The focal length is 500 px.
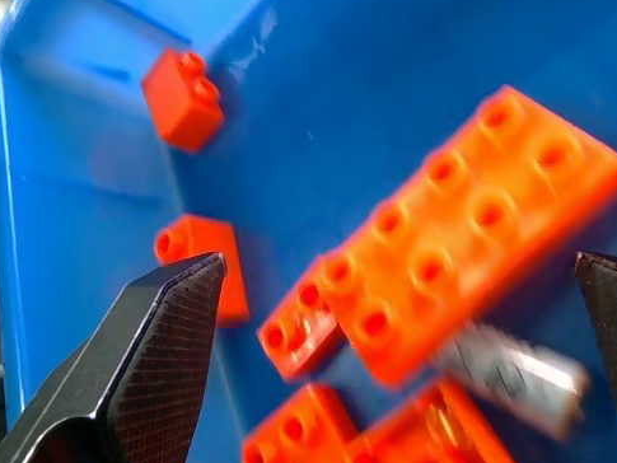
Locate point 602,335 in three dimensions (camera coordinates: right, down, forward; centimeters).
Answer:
(5.2, 1.9, 8.8)

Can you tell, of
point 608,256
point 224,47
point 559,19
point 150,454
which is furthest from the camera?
point 224,47

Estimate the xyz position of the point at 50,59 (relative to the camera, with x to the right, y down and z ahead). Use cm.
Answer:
(-9.9, -6.6, 19.3)

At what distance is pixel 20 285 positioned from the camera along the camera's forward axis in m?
0.139

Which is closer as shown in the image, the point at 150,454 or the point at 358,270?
the point at 150,454

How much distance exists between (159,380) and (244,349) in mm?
93

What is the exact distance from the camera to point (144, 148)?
8.11 inches

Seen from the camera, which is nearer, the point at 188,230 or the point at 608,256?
the point at 608,256

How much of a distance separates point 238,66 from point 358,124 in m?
0.068

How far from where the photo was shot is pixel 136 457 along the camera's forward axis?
0.064 metres

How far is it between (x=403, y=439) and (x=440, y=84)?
0.303 ft

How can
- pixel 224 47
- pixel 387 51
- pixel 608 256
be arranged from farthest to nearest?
pixel 224 47
pixel 387 51
pixel 608 256

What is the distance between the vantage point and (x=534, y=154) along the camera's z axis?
9.7cm

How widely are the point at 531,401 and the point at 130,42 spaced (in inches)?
7.39

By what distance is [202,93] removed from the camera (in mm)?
190

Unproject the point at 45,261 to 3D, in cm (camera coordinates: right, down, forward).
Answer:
(-7.7, 0.9, 14.9)

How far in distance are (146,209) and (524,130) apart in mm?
136

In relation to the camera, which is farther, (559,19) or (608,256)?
(559,19)

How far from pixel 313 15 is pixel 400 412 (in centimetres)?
13.5

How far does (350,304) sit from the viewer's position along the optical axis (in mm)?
111

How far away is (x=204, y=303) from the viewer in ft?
0.300

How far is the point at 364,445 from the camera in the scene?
0.371 feet

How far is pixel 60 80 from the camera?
0.646 ft
